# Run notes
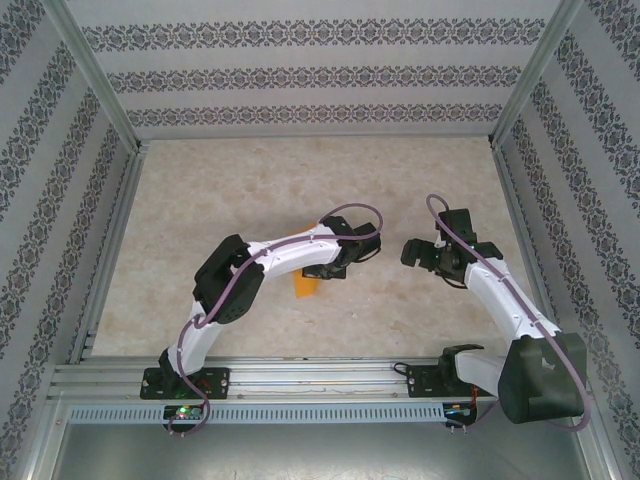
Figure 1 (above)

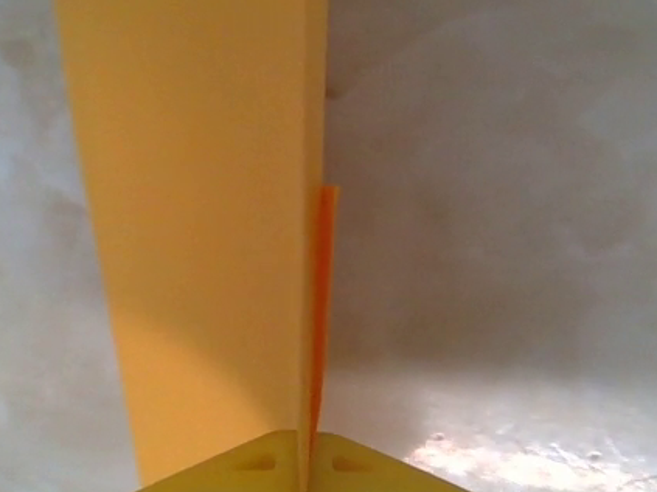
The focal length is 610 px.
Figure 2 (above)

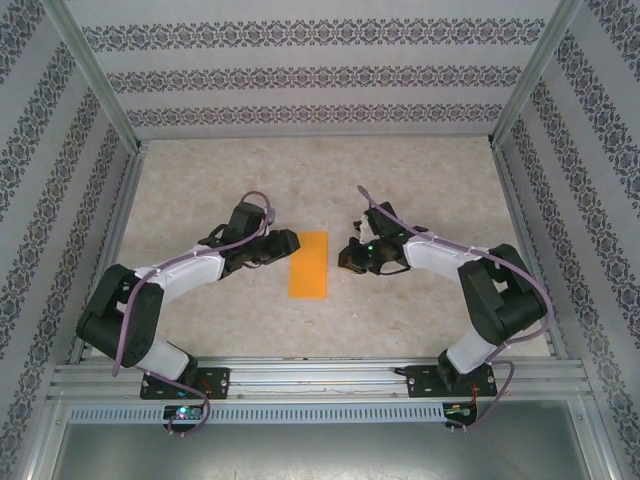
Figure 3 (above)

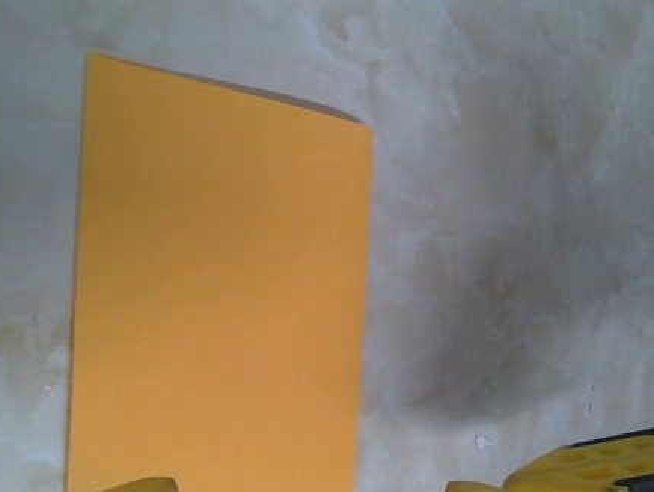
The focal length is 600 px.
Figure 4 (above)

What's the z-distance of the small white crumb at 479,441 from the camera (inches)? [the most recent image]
10.4
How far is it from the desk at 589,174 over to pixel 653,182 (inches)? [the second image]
0.4
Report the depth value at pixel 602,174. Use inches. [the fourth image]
13.9
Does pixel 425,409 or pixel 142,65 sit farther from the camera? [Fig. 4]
pixel 425,409
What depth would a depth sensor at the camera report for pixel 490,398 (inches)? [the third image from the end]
4.8
